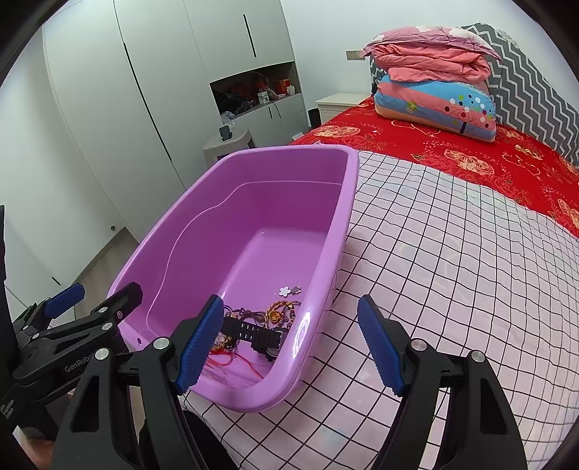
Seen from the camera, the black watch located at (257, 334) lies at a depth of 0.247 meters.
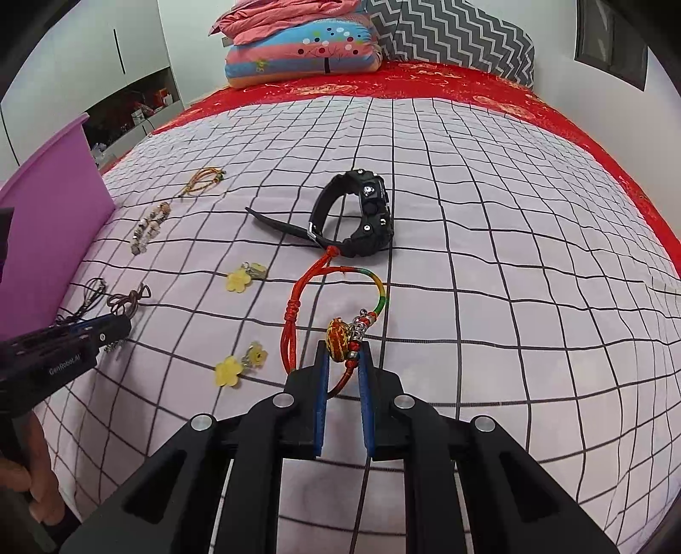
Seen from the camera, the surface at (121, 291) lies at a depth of 0.200 meters.
